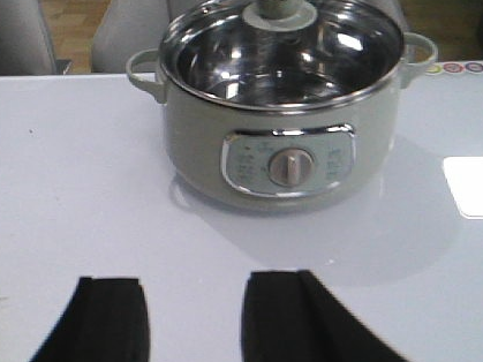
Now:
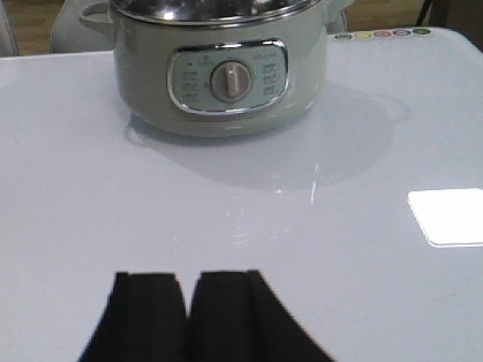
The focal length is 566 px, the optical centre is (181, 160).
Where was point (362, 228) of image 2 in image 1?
[429, 354]
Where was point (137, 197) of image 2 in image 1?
[184, 285]
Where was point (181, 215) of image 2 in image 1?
[231, 315]
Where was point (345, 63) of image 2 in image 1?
[410, 108]
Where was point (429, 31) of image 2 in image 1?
out of view
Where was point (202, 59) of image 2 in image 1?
[261, 144]
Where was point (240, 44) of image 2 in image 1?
[304, 131]
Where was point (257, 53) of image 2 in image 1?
[322, 140]
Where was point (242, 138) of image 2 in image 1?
[296, 209]
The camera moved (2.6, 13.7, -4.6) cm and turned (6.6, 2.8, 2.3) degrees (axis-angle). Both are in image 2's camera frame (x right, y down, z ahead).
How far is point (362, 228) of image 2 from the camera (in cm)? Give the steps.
In image 1: (429, 354)
Lens distortion: small
With the camera's turn undone = (429, 354) rotated by (-6.6, -2.8, -2.3) degrees = (416, 415)
Shift in y = 415 - 228 = 187 px
Pixels from centre = 415 - 160 = 255 px
Depth = (focal length * move down - pixels from centre * move ahead) / shift = (566 * 13.7 - 255 * (-4.6)) / 187 = (7754.2 - (-1173)) / 187 = 8927.2 / 187 = 47.7 cm
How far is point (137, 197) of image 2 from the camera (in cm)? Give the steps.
In image 1: (184, 285)
Lens distortion: small
With the camera's turn undone = (184, 285) rotated by (-6.6, -2.8, -2.3) degrees = (162, 356)
Shift in y = 356 - 197 = 159 px
Pixels from centre = 356 - 160 = 196 px
Depth = (focal length * move down - pixels from centre * move ahead) / shift = (566 * 13.7 - 196 * (-4.6)) / 159 = (7754.2 - (-901.6)) / 159 = 8655.8 / 159 = 54.4 cm
